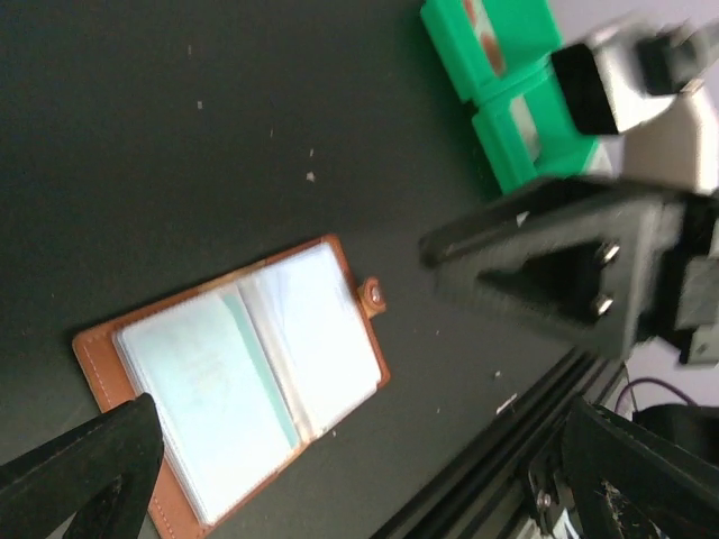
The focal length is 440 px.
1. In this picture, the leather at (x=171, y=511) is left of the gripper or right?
left
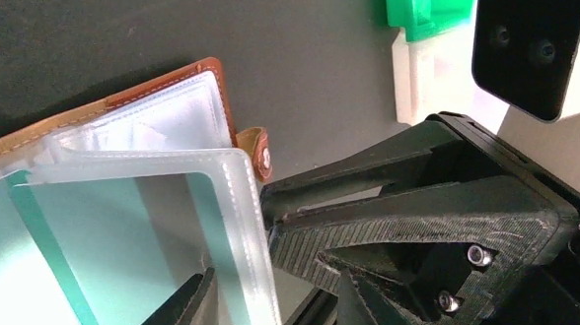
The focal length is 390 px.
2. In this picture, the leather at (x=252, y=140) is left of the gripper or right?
left
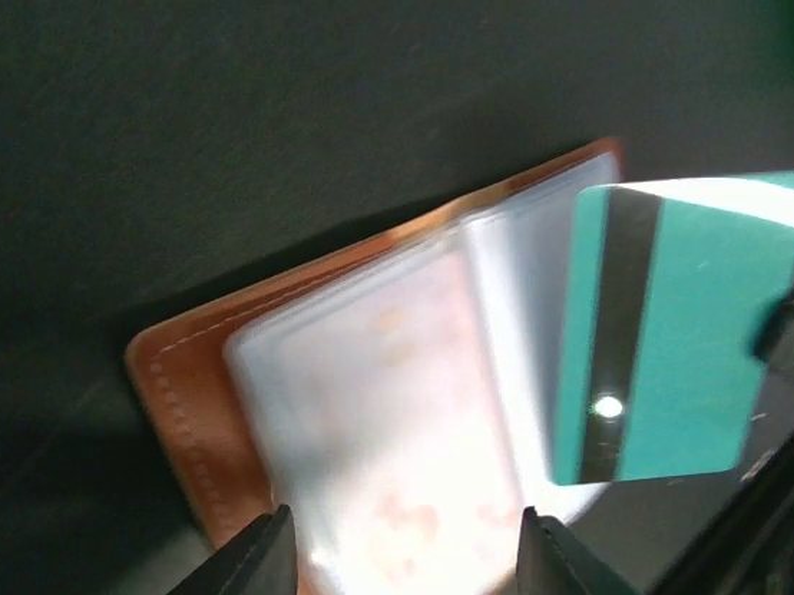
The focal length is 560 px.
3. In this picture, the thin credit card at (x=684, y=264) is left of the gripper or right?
right
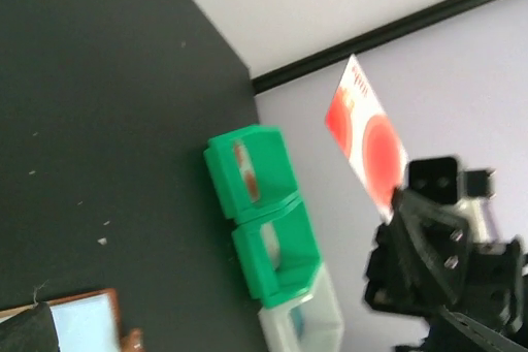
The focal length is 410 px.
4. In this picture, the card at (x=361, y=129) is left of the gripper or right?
right
